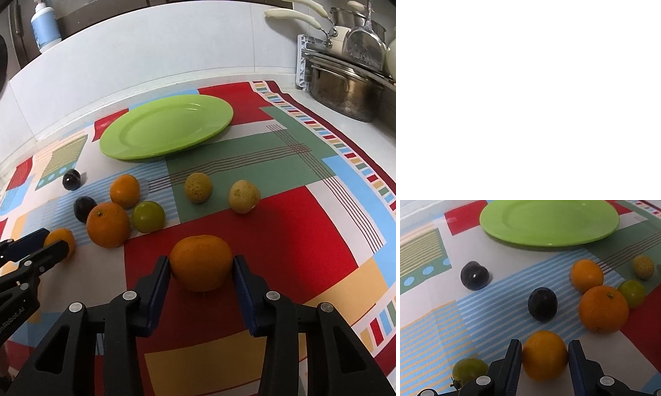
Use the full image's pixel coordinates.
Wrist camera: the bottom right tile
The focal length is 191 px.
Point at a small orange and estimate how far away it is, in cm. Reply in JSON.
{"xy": [544, 355], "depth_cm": 10.9}
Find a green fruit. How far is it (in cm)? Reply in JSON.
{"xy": [469, 369], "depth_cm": 11.4}
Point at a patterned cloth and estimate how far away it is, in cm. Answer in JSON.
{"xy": [655, 334], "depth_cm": 15.2}
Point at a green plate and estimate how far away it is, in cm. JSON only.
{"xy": [516, 235], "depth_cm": 23.0}
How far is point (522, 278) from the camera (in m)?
0.201
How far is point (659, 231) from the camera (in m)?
0.280
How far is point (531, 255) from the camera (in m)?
0.226
